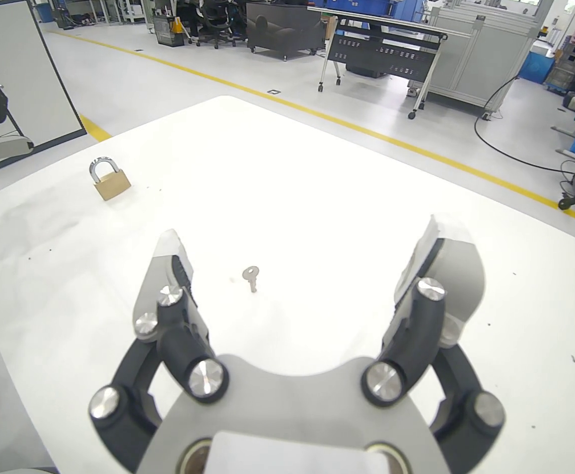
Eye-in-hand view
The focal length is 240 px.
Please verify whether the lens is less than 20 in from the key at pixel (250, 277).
Yep.
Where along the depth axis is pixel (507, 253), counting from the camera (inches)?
~12.9 in.
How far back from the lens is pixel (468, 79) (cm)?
~220.6 cm.
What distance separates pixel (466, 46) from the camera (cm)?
~205.1 cm.
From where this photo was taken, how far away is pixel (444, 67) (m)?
~2.257 m.
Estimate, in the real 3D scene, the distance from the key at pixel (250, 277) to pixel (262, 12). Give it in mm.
~4539 mm.
